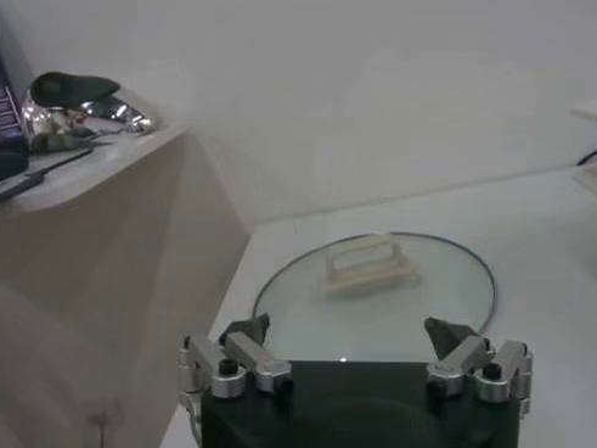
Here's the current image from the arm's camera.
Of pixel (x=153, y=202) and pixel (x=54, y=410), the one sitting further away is pixel (x=54, y=410).
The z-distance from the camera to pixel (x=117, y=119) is 62.1 cm.
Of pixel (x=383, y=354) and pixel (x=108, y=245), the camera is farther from pixel (x=108, y=245).
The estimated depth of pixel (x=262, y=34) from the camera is 62.0 cm.
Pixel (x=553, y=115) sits 61.6 cm from the camera.
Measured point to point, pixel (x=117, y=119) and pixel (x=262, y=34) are 25.3 cm apart.
